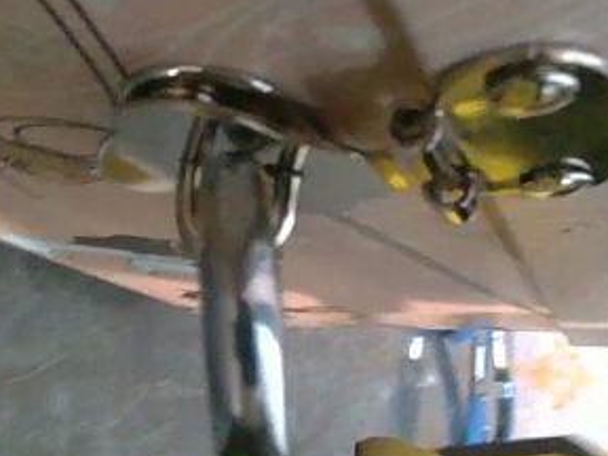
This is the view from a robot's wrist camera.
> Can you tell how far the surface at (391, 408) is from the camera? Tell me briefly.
Depth: 351 millimetres.
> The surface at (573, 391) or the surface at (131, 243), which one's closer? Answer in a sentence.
The surface at (131, 243) is closest.
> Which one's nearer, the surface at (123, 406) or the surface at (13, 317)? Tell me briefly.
The surface at (13, 317), it seems.
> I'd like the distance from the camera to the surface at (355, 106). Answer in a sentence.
Its depth is about 62 millimetres.
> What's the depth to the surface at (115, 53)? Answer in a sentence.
The depth is 57 millimetres.
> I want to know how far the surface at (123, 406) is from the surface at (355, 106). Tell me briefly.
Looks like 122 millimetres.
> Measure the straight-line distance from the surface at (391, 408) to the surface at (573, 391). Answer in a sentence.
It's about 417 millimetres.
